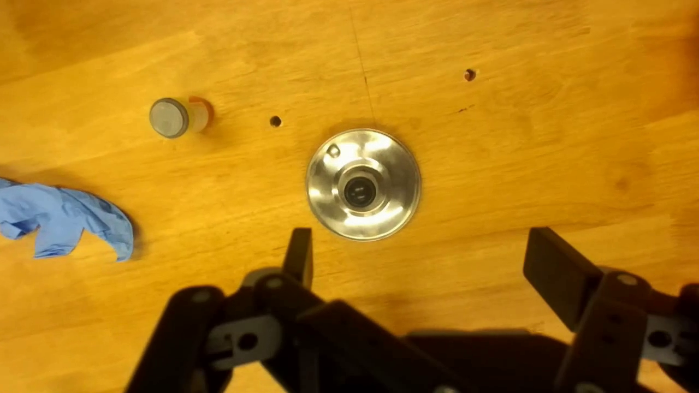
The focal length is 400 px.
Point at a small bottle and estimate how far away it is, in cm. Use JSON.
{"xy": [181, 116], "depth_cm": 28.3}
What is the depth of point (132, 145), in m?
0.348
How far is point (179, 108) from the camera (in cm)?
28.2
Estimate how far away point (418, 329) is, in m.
0.367
